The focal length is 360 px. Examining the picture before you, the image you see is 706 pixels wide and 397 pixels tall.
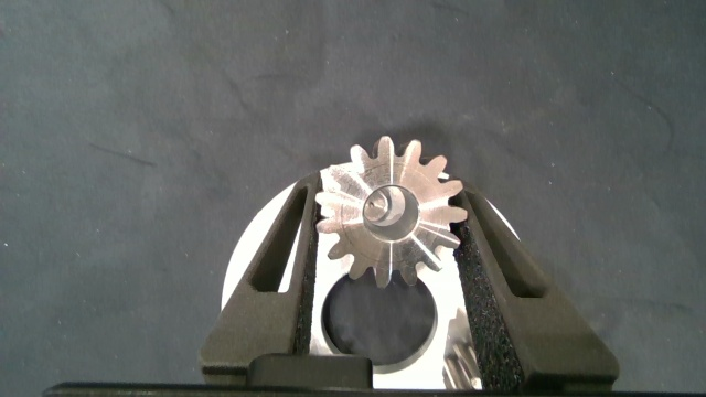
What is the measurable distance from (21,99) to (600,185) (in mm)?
257

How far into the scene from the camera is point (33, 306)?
16.5cm

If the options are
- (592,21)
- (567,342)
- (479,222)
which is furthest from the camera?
(592,21)

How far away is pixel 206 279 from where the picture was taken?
6.37 inches

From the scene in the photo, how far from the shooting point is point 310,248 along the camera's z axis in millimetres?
92

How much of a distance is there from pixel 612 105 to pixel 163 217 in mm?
203

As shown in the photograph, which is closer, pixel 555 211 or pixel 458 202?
pixel 458 202

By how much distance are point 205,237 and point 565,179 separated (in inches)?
6.35

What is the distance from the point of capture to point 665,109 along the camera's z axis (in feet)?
0.502

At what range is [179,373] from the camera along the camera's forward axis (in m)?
0.167

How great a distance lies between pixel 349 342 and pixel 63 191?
14.6 cm

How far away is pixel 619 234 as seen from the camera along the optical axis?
6.25 inches

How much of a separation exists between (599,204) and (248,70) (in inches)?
6.47

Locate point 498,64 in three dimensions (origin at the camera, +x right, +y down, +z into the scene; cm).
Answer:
(6.2, -5.7, 15.1)

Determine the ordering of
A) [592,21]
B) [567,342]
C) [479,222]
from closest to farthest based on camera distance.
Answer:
[567,342] < [479,222] < [592,21]

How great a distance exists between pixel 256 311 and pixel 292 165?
0.092 metres

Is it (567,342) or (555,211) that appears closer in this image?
(567,342)

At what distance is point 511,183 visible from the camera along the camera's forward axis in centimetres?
15.7

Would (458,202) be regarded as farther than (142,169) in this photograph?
No

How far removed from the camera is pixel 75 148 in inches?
6.18

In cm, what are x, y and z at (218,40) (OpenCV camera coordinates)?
(-5.7, -6.7, 15.1)

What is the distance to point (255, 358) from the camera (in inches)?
2.46

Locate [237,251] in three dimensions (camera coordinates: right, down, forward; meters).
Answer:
(-0.050, 0.024, 0.157)
